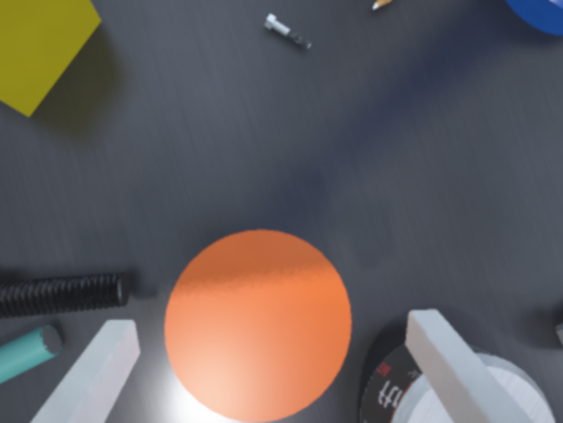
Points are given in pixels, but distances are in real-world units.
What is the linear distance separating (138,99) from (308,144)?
0.301ft

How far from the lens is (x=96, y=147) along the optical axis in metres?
0.16

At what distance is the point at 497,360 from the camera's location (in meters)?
0.15

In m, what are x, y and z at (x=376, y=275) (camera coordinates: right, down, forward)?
(0.051, 0.034, 0.181)

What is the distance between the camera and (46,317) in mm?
148

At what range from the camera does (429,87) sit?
0.20 metres

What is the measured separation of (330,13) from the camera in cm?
18.7

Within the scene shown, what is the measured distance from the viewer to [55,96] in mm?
155

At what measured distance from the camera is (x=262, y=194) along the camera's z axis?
0.17 metres

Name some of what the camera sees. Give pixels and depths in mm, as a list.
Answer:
- coaster (257, 326): 162 mm
- bolt (18, 298): 130 mm

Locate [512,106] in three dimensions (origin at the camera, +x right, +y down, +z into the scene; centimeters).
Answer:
(13.9, -6.4, 20.5)

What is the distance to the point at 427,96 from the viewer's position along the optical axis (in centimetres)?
19.5
